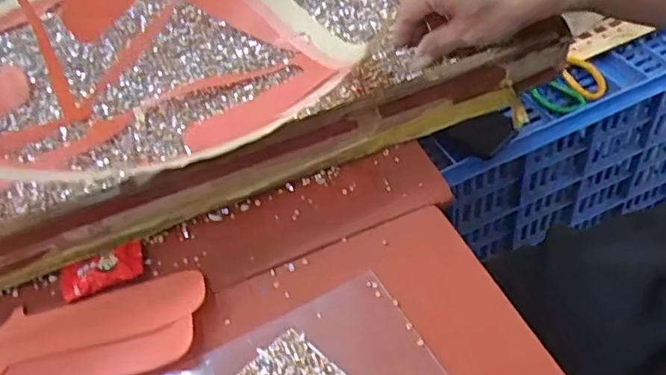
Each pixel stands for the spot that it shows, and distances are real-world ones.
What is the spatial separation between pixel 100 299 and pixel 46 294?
0.119ft

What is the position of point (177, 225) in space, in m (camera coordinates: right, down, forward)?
(-0.100, 0.024, 0.381)

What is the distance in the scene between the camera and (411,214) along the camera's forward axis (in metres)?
0.370

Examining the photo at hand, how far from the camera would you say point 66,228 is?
0.355 metres

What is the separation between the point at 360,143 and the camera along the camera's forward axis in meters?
0.397

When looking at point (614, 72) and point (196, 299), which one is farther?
point (614, 72)

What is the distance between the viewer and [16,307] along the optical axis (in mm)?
351

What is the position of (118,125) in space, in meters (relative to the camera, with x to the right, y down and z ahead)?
(-0.161, -0.047, 0.446)

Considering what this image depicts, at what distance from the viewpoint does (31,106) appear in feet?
1.548

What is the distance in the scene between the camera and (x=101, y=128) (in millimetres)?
443

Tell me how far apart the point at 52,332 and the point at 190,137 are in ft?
0.530

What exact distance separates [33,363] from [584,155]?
0.798 meters

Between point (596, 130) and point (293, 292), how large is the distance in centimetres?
67.8

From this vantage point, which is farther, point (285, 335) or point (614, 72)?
point (614, 72)

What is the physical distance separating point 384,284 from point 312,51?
8.44 inches

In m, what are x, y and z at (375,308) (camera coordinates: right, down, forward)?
(0.023, 0.067, 0.329)

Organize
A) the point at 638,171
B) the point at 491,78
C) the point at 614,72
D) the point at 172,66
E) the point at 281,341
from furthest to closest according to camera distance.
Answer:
the point at 638,171, the point at 614,72, the point at 172,66, the point at 491,78, the point at 281,341

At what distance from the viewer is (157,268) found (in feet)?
1.192

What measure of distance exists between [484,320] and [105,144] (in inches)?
11.55

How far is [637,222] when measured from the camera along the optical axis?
1.518 feet

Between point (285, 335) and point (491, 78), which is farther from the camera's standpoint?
point (491, 78)

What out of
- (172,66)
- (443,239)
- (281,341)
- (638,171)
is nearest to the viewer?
(281,341)

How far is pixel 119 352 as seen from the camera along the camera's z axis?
1.059 feet
